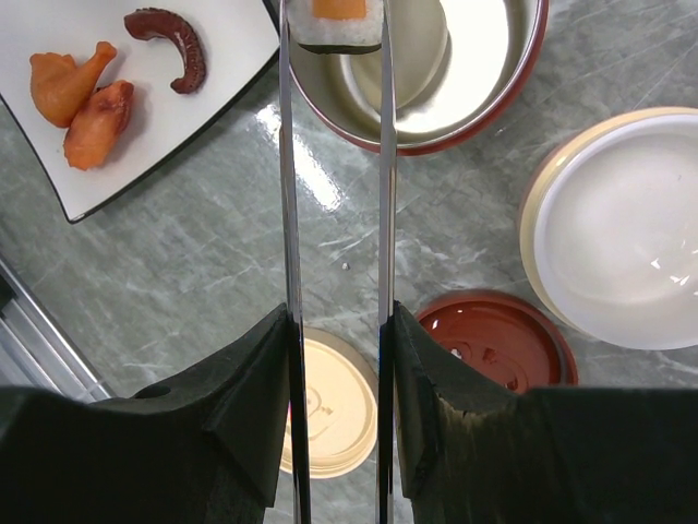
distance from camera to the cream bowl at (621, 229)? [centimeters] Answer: 23.4 centimeters
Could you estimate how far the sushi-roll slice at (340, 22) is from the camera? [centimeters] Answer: 16.6 centimeters
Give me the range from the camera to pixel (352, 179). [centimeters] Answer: 28.1 centimeters
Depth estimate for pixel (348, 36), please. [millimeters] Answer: 168 millimeters
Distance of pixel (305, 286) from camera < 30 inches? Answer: Yep
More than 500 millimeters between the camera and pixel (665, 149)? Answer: Nope
